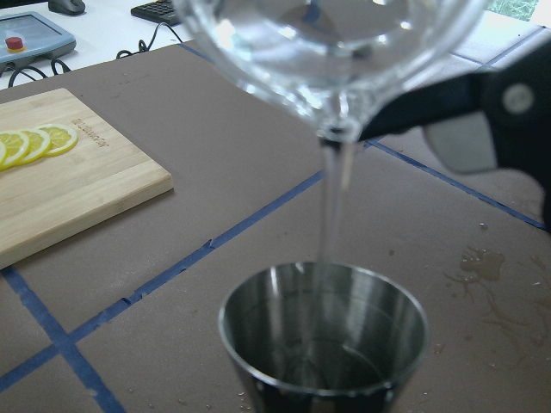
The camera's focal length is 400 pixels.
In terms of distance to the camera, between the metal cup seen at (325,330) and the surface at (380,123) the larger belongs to the metal cup seen at (325,330).
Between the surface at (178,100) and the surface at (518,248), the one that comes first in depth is the surface at (518,248).
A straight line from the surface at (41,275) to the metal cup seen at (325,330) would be 243 millimetres long.
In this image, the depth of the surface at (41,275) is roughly 315 millimetres.
